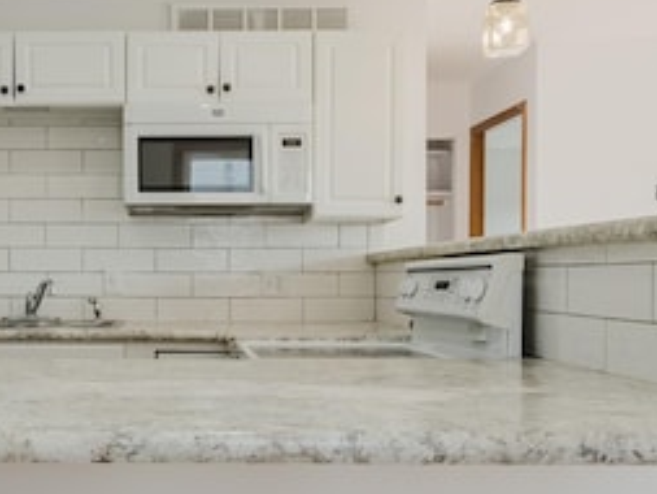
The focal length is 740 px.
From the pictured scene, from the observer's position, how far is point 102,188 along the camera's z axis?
10.5ft

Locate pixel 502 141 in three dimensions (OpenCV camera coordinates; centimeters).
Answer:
(117, -75, 565)

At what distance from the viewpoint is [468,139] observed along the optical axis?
18.6 feet

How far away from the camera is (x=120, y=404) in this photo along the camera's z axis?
769 mm

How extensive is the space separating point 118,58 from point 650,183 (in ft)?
10.6

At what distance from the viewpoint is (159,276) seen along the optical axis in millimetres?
3255

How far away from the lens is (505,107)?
5108 millimetres

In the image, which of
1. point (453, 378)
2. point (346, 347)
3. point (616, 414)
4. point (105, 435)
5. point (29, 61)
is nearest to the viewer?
point (105, 435)

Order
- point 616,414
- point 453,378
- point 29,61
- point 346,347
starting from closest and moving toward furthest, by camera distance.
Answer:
1. point 616,414
2. point 453,378
3. point 346,347
4. point 29,61

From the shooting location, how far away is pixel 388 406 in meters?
0.83

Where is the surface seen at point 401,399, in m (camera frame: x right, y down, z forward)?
(0.08, 0.18, 0.89)

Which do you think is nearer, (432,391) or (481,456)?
(481,456)

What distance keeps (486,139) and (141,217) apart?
3.17 m

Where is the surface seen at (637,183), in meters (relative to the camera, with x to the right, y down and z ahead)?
(1.71, -0.36, 4.73)

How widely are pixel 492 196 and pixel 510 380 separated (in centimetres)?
480

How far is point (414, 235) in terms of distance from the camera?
11.2 feet

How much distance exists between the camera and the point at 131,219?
10.6 feet

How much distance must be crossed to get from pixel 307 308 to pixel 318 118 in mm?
852

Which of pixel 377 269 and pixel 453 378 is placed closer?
pixel 453 378

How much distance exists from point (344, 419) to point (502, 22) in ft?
6.43

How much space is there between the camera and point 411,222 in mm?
3414

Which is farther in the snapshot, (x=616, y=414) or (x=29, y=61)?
(x=29, y=61)

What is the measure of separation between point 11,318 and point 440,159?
12.2 feet
